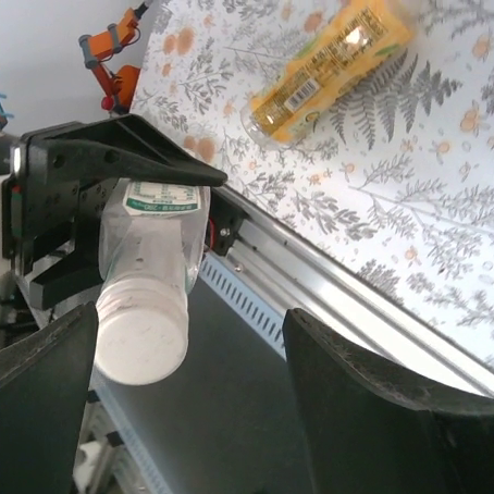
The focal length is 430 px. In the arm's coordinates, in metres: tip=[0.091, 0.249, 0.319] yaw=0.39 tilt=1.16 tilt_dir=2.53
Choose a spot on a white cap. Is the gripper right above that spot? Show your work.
White cap: at (140, 343)
Spot straight below the gripper: (490, 287)
Error right in the picture ≈ -0.026 m
Error up in the picture ≈ -0.012 m
Picture right, in the arm's axes = (cos(yaw), sin(yaw)) = (cos(0.39), sin(0.39)) = (0.925, 0.380)
Picture up, in the arm's axes = (-sin(yaw), cos(yaw)) = (-0.380, 0.925)
Move = error right × picture right + error up × picture up = -0.026 × (0.925, 0.380) + (-0.012) × (-0.380, 0.925) = (-0.019, -0.021) m
Goal = tip + move = (0.091, 0.249) + (-0.019, -0.021) = (0.072, 0.228) m
Distance to move = √((-0.019)² + (-0.021)²) = 0.028 m
Lined up (within 0.02 m)? 0.028 ≥ 0.02, so no
